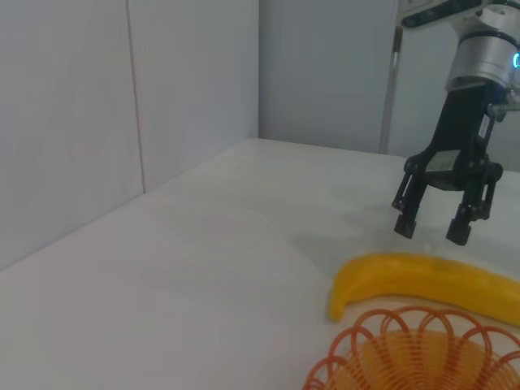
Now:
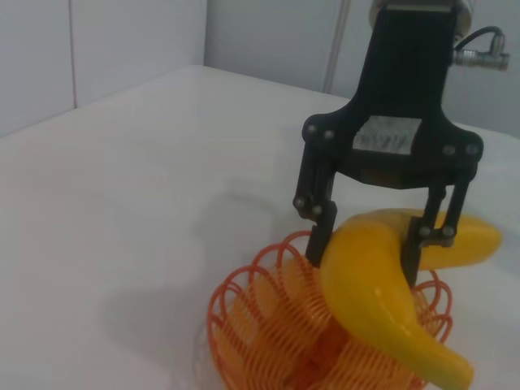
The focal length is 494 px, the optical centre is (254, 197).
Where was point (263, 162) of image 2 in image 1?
[328, 232]
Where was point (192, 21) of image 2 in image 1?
[246, 99]
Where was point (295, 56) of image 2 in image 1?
[348, 122]
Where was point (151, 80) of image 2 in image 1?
[211, 158]
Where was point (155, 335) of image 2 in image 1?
out of view
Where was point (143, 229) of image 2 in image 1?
[216, 313]
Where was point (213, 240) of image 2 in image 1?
[286, 321]
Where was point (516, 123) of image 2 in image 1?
out of view
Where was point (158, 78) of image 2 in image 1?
[218, 155]
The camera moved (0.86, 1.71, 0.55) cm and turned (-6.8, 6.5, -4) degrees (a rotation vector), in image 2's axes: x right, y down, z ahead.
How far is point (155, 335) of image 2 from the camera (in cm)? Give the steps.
Match in image 1: out of view, so can't triangulate
Depth by eye ~ 31.8 cm
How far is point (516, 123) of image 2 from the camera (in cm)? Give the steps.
Match in image 1: out of view, so can't triangulate
Depth by eye ~ 87.0 cm
